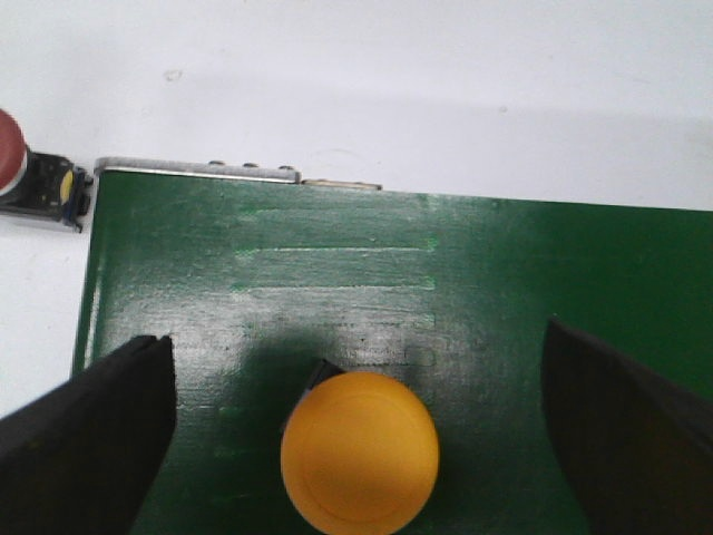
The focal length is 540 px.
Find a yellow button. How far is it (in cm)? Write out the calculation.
Position in the image: (360, 440)
Edge pixels: (281, 453), (438, 453)
Span in the image = 438 - 281 = 157 px
Real span: about 3.9 cm
Distance = focal length * real span / span in the image = 540 * 3.9 / 157 = 13.4 cm
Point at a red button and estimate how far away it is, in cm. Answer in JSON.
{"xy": [13, 149], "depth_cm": 20.7}
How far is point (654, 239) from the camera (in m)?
0.222
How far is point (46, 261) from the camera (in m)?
0.270
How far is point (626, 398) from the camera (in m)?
0.081
